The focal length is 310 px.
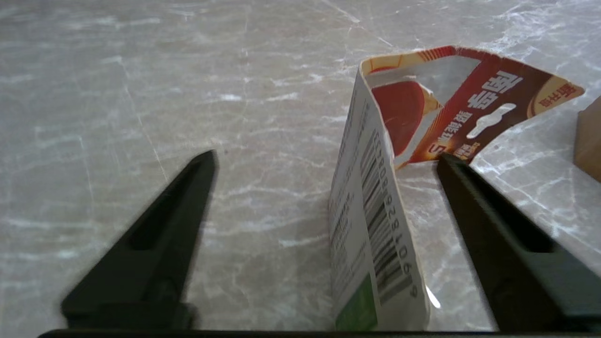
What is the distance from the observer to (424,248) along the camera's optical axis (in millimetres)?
151

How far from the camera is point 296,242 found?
14.7 centimetres

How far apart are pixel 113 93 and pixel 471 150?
235mm

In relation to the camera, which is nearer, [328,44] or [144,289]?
[144,289]

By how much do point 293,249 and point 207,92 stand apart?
0.134 meters

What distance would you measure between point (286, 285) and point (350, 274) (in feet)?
0.125

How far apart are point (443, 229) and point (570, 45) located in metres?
0.294

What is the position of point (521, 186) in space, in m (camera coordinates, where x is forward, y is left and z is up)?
(0.182, -0.131, -0.008)

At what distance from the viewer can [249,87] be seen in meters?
0.225

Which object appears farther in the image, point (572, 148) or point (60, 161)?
point (572, 148)

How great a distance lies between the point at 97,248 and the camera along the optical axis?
0.458ft

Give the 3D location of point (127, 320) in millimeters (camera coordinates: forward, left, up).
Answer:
(62, 35, -30)

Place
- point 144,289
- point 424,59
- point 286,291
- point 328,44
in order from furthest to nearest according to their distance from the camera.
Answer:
point 328,44, point 286,291, point 424,59, point 144,289

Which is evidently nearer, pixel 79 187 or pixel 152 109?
pixel 79 187

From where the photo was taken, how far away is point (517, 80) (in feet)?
0.409

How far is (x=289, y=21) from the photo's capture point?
0.992 feet

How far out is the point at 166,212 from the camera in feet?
0.300

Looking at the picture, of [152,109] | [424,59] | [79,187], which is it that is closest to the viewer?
[424,59]

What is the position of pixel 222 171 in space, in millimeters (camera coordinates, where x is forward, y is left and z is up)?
(173, 44, 1)

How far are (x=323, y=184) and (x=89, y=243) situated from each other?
0.116 m

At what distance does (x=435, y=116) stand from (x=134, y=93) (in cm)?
19.5

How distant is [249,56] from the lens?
25.3cm

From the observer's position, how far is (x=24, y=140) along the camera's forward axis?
180 mm
